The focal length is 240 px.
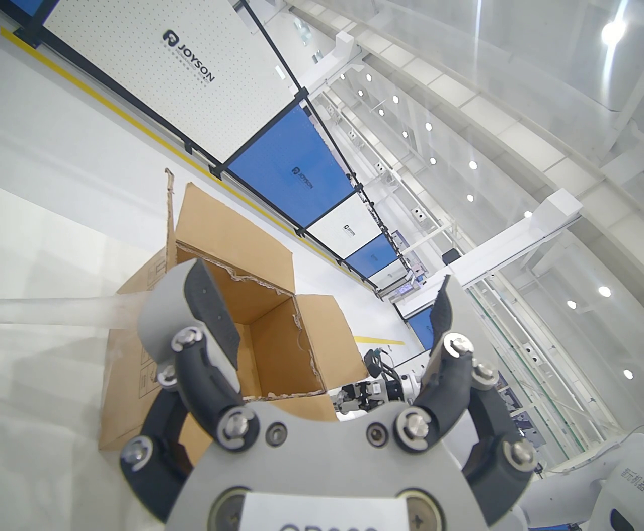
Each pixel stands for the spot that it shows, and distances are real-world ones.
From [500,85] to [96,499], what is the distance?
576.3 cm

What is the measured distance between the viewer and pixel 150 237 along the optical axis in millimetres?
1330

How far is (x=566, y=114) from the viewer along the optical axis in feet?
10.229

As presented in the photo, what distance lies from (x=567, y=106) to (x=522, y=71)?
865 mm

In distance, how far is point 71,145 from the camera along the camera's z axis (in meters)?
1.203

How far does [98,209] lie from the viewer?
1155 millimetres

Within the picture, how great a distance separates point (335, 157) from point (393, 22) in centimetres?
438.9

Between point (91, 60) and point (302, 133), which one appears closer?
point (91, 60)

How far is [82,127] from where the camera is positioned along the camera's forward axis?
1325mm

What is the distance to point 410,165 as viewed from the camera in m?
6.284

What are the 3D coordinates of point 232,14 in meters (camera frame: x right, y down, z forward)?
(-0.670, -1.784, 1.571)

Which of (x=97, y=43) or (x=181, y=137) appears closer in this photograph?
(x=97, y=43)

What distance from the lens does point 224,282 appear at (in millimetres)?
441

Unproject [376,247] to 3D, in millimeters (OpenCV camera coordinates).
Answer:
(911, -336, 4356)

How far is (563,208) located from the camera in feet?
10.398

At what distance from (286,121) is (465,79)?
13.765 ft

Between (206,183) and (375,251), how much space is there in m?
3.079

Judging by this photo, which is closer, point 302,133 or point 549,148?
point 302,133

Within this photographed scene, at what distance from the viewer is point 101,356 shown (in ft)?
1.079

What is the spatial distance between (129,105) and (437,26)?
504.3 cm

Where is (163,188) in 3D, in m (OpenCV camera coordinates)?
(-1.156, -0.555, 1.662)

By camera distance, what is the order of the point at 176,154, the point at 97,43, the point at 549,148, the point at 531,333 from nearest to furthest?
1. the point at 97,43
2. the point at 176,154
3. the point at 549,148
4. the point at 531,333

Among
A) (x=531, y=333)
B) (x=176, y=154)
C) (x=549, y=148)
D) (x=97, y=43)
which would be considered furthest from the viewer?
(x=531, y=333)
